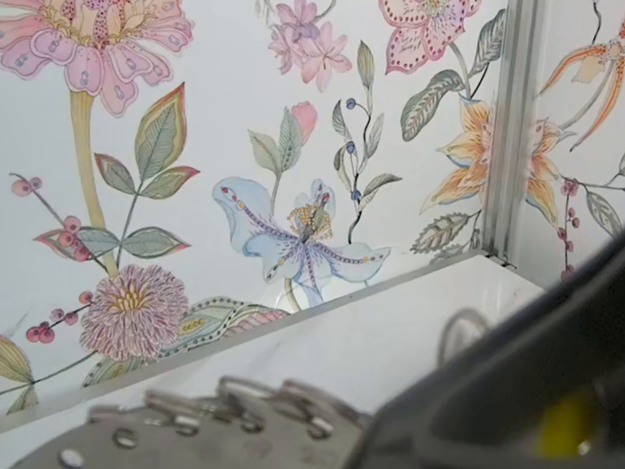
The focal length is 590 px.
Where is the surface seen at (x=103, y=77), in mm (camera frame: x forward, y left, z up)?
(520, 166, 124)

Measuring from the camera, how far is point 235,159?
0.606 m

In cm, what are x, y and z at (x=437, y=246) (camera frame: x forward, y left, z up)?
(79.3, -17.4, -1.4)

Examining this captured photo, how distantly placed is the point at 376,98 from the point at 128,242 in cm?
28.8

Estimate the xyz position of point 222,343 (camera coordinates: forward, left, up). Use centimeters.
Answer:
(62.6, 8.0, -9.6)

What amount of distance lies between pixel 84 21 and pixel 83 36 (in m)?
0.011

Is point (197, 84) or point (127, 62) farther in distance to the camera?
point (197, 84)

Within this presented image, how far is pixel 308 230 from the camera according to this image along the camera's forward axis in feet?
2.231

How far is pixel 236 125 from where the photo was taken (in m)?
0.592

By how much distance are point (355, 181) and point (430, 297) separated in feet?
0.498

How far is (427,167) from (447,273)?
128mm

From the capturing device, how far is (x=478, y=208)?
807mm

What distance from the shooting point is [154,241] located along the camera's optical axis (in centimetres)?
59.3

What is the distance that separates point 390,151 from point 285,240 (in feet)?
0.516

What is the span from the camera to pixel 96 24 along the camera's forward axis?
50.2 centimetres

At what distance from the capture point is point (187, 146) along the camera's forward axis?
0.577m

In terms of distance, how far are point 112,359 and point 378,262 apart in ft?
1.001

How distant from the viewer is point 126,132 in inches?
21.45

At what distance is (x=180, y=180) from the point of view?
0.586 meters
